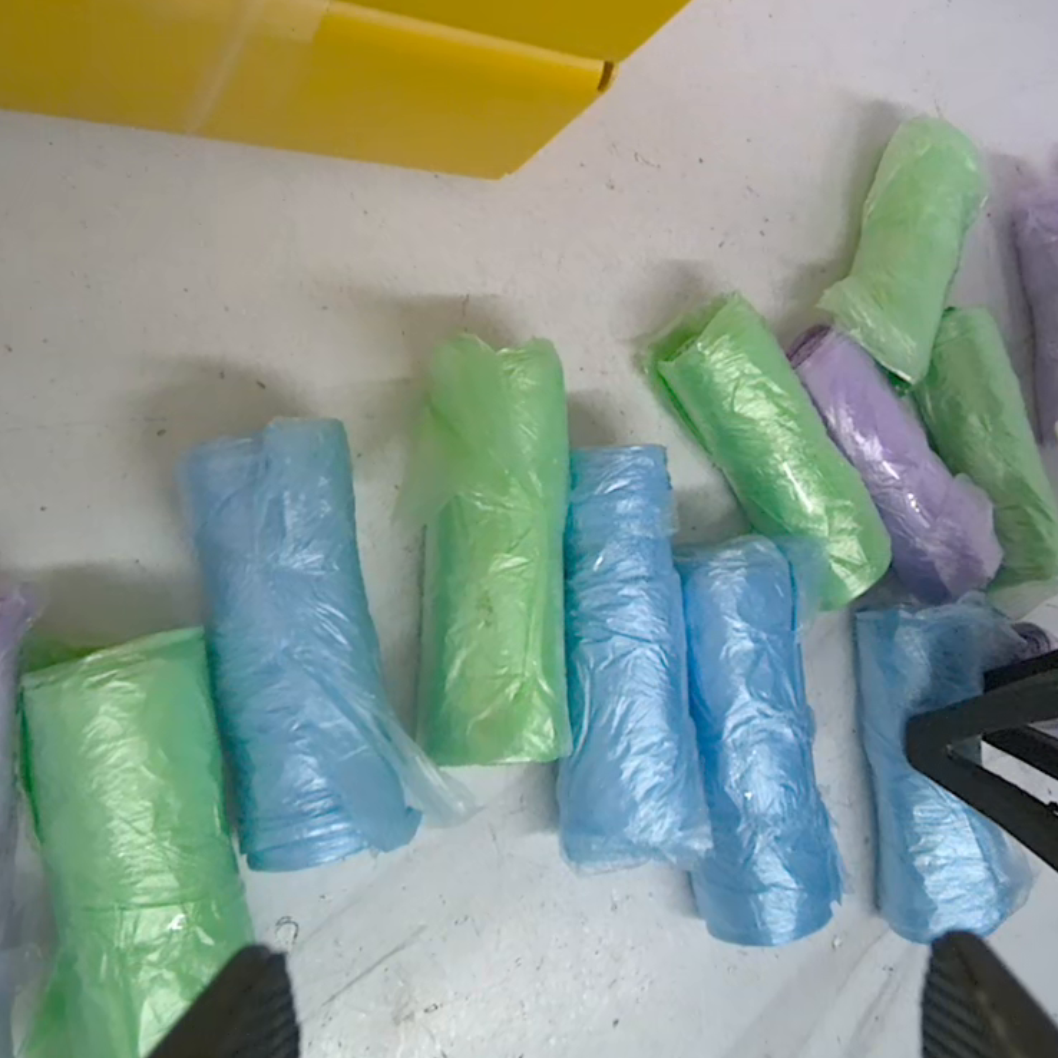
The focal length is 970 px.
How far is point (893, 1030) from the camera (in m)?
0.341
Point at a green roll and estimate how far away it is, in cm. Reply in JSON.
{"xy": [716, 361], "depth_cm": 30.6}
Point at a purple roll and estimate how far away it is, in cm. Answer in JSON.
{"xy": [935, 511], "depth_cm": 34.4}
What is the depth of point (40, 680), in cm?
20.2
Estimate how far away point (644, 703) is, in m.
0.273
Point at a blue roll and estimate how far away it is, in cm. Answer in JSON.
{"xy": [630, 803], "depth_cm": 26.8}
